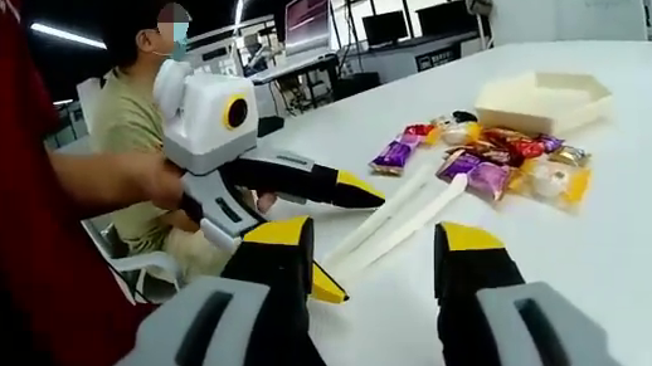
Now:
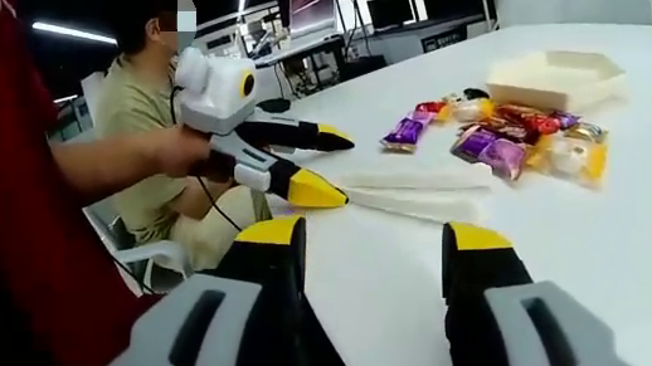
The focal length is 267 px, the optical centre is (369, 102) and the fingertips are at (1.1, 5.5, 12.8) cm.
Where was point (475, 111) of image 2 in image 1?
[462, 134]
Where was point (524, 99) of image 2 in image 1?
[510, 124]
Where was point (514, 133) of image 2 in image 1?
[498, 158]
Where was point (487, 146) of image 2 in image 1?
[472, 169]
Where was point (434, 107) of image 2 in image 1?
[423, 130]
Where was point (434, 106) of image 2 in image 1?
[423, 129]
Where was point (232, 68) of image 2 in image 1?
[213, 93]
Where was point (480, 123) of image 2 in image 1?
[466, 147]
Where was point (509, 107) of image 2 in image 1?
[495, 131]
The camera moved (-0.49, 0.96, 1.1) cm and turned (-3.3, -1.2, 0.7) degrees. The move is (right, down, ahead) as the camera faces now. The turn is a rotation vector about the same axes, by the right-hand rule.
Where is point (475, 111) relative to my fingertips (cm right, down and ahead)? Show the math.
In image 1: (462, 134)
Lens distortion: small
Corrected for the turn = (462, 134) rotated by (3.3, 1.2, -0.7) degrees = (468, 118)
Parallax in x = 468 - 475 = -7 px, too small to triangulate
Estimated depth ≈ 29.1 cm
Right of the camera ≈ 12.2 cm
Down from the camera ≈ 1.0 cm
Offset = (right, down, depth) - fingertips = (12.2, 1.0, 29.1) - (1.1, 5.5, 12.8) = (11.1, -4.5, 16.3) cm
If I closed now, would that point be between the fingertips? no
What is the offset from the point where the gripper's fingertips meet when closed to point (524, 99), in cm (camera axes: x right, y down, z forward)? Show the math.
In image 1: (510, 124)
Lens distortion: too large to triangulate
Estimated depth ≈ 27.2 cm
Right of the camera ≈ 17.9 cm
Down from the camera ≈ -0.3 cm
Offset = (right, down, depth) - fingertips = (17.9, -0.3, 27.2) - (1.1, 5.5, 12.8) = (16.8, -5.8, 14.4) cm
If I closed now, would that point be between the fingertips? no
